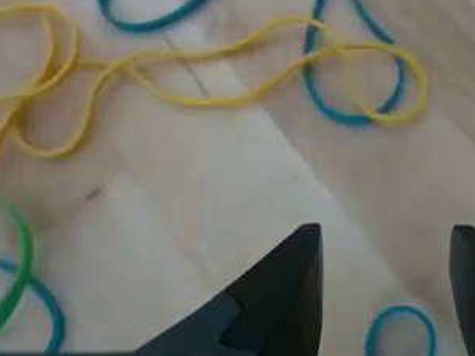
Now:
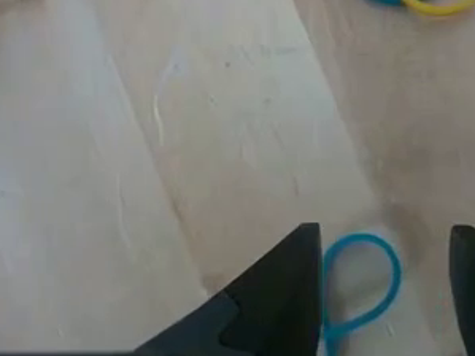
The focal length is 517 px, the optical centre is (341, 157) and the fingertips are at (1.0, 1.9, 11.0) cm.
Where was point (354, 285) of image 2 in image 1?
[400, 353]
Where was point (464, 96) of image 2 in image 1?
[440, 174]
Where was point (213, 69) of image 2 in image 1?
[240, 209]
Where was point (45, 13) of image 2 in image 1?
[106, 204]
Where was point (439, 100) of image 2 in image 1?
[422, 183]
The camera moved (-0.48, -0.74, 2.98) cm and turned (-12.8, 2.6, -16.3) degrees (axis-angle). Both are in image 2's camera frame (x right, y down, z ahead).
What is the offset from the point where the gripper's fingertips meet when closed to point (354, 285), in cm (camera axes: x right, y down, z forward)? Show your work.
Same point in image 1: (400, 353)
Lens distortion: small
Corrected for the turn = (400, 353) rotated by (12.8, -2.6, 16.3) degrees = (336, 235)
Shift in y = 235 - 285 = -50 px
Pixels from centre = 235 - 157 = 78 px
Depth = (focal length · move down - pixels from centre · move ahead) / shift = (517 · (-0.74) - 78 · 2.98) / (-50) = (-382.58 - 232.44) / (-50) = -615.02 / (-50) = 12.3 cm
Right of the camera = (x - centre x) · depth / focal length = (354 - 341) · 12.3 / 517 = 0.3 cm
Down from the camera = (y - centre y) · depth / focal length = (285 - 157) · 12.3 / 517 = 3.0 cm
From the fingertips = (right, down, depth) - fingertips = (0.3, 3.0, 12.3) - (1.0, 1.9, 11.0) = (-0.7, 1.1, 1.3) cm
If I closed now, would that point be between the fingertips? maybe
